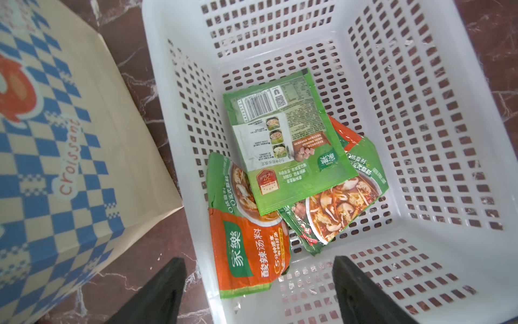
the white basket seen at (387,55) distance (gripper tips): 25.5 centimetres
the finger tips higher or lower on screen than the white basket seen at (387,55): lower
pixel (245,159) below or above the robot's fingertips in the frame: above
